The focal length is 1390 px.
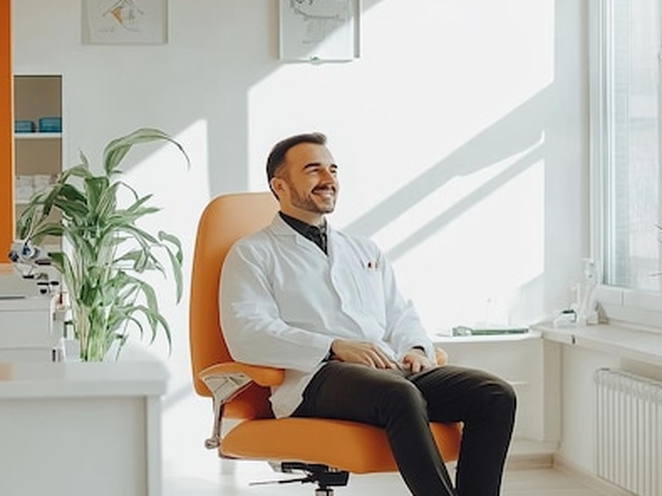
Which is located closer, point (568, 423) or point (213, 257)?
point (213, 257)

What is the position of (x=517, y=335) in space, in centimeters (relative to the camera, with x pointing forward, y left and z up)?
(565, -75, -36)

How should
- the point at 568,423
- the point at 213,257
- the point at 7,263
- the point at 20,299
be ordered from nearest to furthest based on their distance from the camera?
the point at 20,299 < the point at 213,257 < the point at 7,263 < the point at 568,423

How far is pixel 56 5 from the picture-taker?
5.45 metres

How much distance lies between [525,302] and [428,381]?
2.05 meters

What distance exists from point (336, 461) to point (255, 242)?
0.78 m

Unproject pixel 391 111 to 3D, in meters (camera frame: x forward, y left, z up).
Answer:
(5.69, -0.25, 0.56)

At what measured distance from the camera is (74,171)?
15.5ft

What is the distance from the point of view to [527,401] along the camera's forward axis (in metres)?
5.77

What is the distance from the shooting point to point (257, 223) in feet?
13.8

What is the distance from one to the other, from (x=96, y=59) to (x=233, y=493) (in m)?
1.78

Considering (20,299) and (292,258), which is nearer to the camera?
(20,299)

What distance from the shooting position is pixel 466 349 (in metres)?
5.72

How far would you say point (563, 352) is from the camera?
574 centimetres

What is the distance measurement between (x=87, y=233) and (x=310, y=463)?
1.52 metres

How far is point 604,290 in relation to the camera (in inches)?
223

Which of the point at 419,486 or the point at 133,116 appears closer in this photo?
the point at 419,486

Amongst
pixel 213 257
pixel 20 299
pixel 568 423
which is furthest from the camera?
pixel 568 423

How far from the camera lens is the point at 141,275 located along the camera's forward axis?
548 cm

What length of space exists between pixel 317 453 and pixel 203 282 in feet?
2.25

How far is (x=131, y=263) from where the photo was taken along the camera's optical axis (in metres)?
5.45

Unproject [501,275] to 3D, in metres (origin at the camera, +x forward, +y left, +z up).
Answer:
(5.80, -0.71, -0.11)

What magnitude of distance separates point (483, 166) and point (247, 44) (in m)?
1.09
